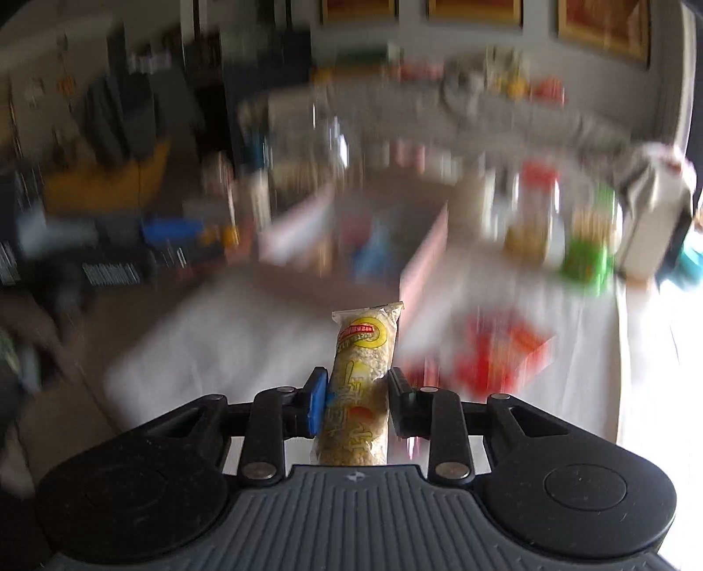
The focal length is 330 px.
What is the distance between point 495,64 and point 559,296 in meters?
1.939

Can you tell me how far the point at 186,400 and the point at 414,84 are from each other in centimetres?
225.9

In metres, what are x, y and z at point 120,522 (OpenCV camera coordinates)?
(-0.039, 0.037, 0.033)

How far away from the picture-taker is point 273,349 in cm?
36.5

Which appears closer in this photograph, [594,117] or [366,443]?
[366,443]

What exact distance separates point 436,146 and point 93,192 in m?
1.692

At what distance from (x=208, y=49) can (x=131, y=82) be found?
1.058 meters

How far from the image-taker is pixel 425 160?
51.7cm

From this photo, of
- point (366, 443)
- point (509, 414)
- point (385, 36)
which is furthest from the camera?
point (385, 36)

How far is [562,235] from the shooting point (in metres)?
0.454

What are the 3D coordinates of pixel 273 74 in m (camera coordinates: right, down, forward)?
(-0.607, -1.646, 1.953)

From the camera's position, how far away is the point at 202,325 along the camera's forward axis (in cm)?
39.5

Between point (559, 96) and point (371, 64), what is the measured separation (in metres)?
1.301

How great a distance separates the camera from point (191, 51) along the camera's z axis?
1622 millimetres

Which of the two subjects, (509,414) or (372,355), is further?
(372,355)

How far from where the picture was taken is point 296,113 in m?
1.985

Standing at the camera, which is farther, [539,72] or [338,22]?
[338,22]

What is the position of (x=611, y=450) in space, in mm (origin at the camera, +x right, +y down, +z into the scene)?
(57, 34, 50)

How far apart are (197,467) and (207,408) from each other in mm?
33

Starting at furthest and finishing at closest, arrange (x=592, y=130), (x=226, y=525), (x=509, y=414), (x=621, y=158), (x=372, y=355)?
1. (x=592, y=130)
2. (x=621, y=158)
3. (x=372, y=355)
4. (x=509, y=414)
5. (x=226, y=525)

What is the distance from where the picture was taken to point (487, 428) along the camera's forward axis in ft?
0.281

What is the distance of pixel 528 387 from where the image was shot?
31.3 cm

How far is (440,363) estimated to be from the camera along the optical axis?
0.344m
